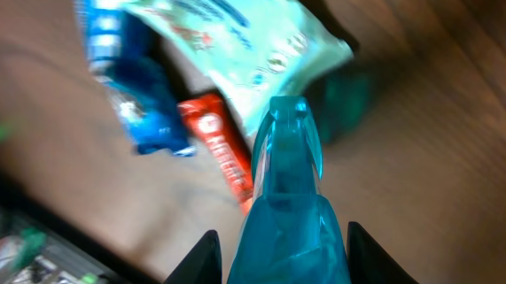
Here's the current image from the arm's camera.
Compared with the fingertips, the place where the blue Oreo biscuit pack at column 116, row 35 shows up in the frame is higher.
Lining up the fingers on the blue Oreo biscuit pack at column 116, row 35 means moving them 4.0 in to the left and 2.3 in up.
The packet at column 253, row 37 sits 4.8 in from the gripper's fingertips.
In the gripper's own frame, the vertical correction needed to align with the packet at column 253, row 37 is 2.3 in up.
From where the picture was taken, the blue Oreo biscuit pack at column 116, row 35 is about 7.0 in away.
